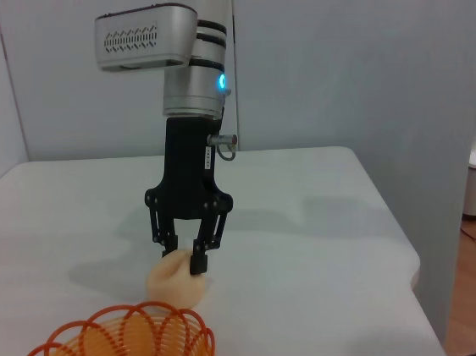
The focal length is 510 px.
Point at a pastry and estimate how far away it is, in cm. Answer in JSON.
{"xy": [174, 283], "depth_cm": 46.6}
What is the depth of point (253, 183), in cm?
75.8
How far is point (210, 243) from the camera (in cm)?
47.9
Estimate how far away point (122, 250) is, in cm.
59.5
